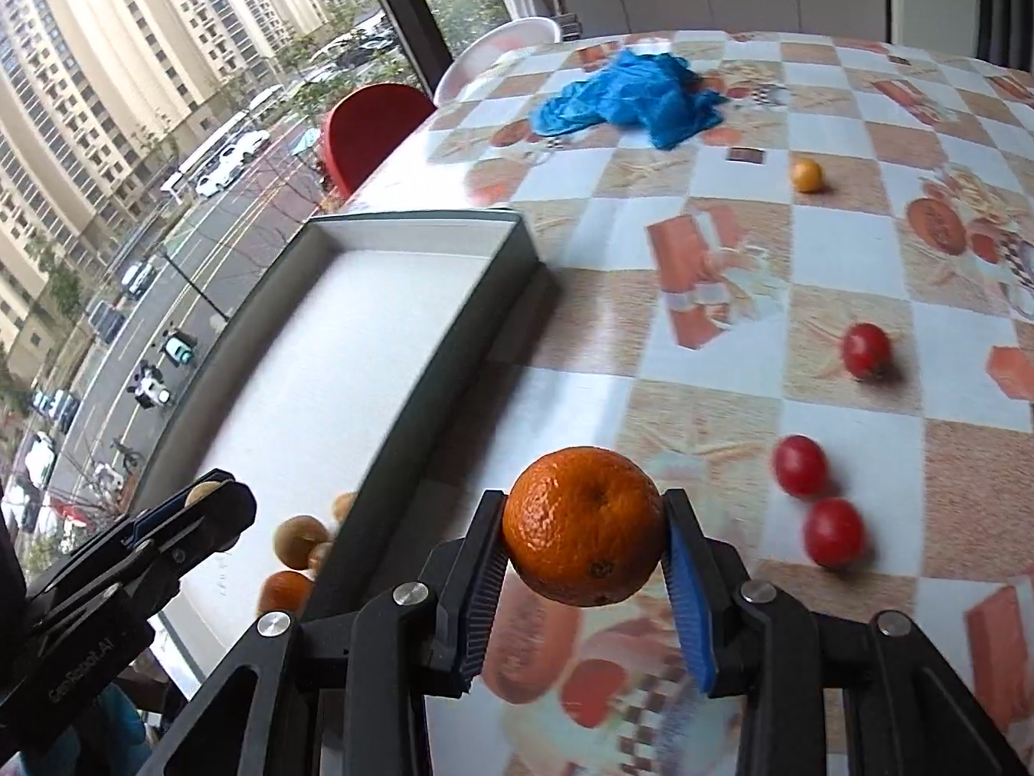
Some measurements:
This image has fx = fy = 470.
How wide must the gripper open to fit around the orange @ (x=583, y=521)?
~1.4 inches
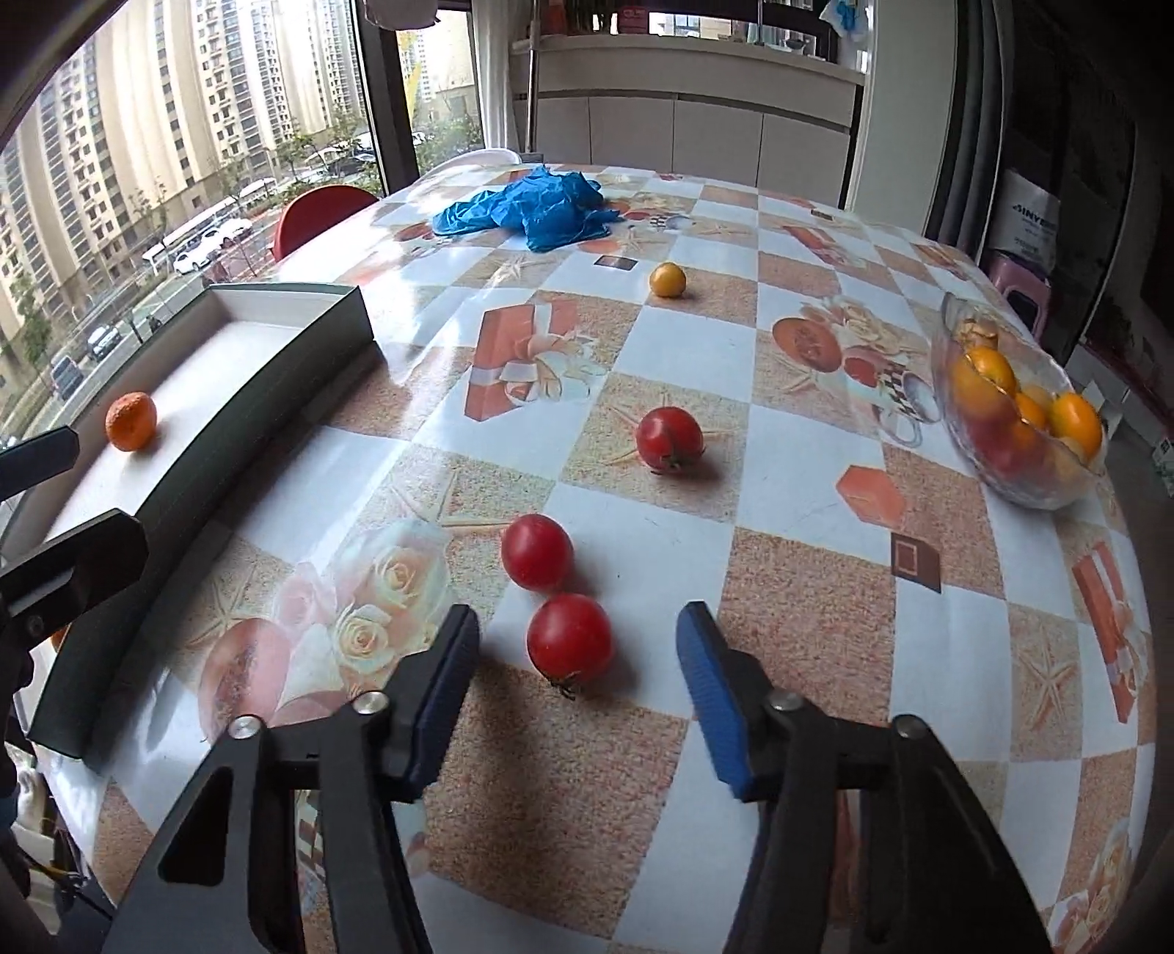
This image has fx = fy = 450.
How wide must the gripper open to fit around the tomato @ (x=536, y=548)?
~0.9 inches
